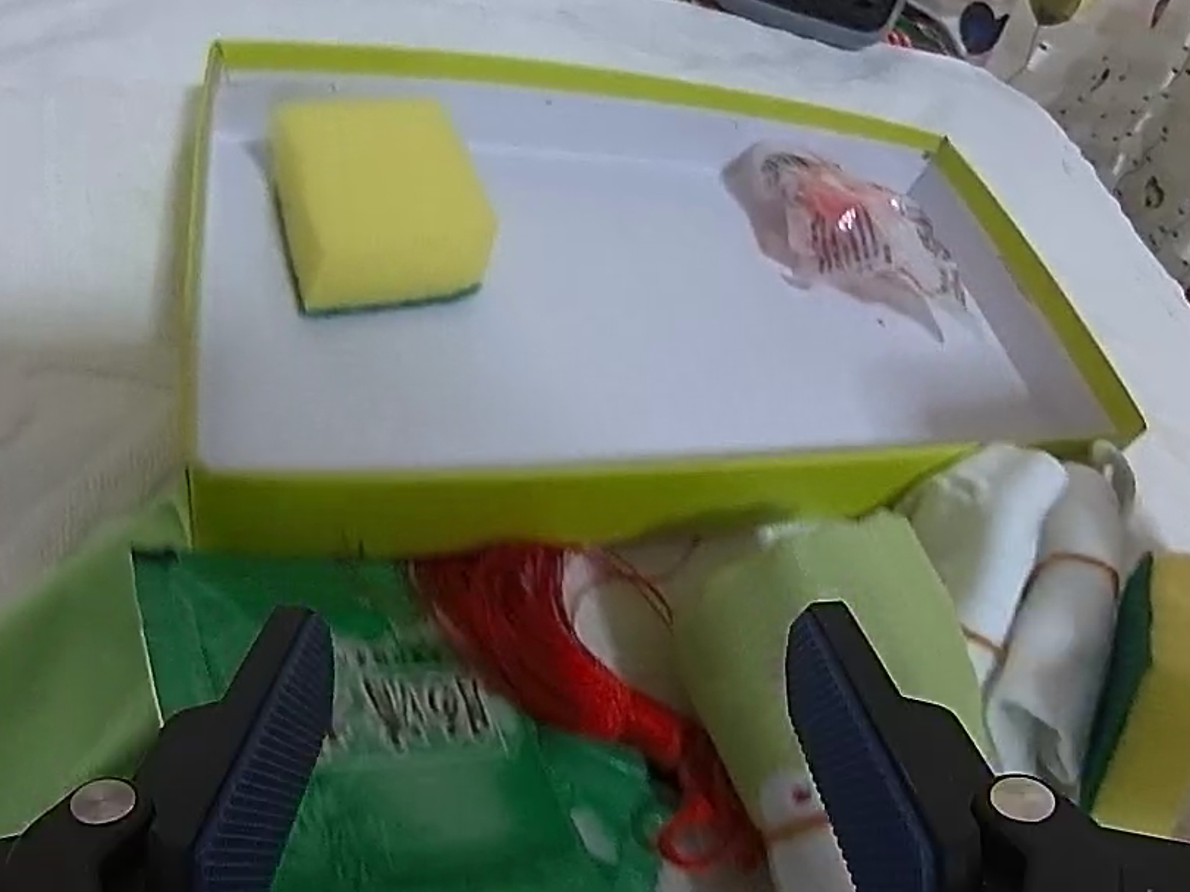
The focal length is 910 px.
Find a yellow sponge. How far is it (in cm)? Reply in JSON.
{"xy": [379, 206], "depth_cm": 21.2}
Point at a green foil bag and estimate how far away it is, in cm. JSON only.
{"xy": [410, 829], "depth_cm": 13.0}
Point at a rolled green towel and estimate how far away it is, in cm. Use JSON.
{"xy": [752, 637], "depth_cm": 15.9}
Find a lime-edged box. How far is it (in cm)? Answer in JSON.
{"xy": [558, 484], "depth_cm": 17.4}
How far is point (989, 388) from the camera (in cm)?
28.5
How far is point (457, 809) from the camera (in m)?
0.14
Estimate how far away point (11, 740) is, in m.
0.14
